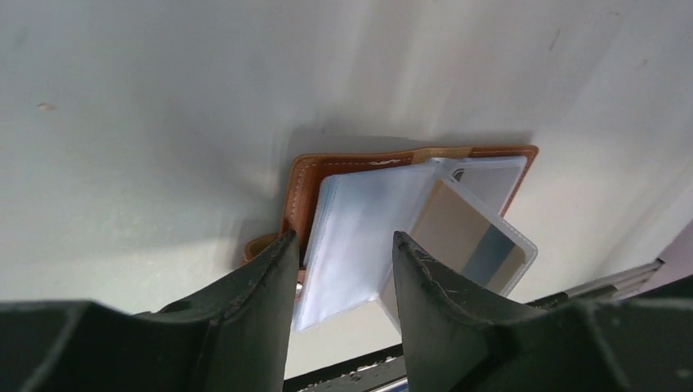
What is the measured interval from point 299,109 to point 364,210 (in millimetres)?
59

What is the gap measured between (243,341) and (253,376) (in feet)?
0.042

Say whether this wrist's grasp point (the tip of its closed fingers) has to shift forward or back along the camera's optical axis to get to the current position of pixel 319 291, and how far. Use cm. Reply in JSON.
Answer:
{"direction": "forward", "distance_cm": 3.1}

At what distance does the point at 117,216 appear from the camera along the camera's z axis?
11.6 centimetres

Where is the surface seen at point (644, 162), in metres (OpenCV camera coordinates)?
(0.279, -0.033, 0.327)

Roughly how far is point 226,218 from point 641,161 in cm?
36.9

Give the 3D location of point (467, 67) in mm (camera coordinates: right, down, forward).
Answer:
(53, -58, 155)

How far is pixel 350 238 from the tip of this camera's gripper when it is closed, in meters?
0.021

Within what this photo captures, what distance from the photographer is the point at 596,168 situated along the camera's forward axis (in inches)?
11.06

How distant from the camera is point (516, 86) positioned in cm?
17.8

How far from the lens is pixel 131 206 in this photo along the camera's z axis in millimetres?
117

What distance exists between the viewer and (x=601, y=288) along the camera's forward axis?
1.741 feet

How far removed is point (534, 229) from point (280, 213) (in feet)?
0.748

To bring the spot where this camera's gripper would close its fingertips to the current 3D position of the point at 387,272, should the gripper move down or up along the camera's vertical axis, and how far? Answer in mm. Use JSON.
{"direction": "down", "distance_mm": 26}

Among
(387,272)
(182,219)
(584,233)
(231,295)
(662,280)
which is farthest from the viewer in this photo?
(662,280)

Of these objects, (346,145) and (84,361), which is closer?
(84,361)

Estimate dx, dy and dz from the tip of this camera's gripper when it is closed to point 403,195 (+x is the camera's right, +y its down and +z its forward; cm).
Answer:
(2.8, -1.9, 2.2)

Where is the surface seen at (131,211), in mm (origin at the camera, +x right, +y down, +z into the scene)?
(-73, 5, 118)

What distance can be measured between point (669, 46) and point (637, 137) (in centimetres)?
8.0

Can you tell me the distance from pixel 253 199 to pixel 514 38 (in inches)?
5.36

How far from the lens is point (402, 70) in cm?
13.9

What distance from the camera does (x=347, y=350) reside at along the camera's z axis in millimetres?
252

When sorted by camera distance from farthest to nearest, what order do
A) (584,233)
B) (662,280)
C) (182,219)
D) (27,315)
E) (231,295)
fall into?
1. (662,280)
2. (584,233)
3. (182,219)
4. (231,295)
5. (27,315)

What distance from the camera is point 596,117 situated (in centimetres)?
23.5

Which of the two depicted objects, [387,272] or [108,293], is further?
[387,272]

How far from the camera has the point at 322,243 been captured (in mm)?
163
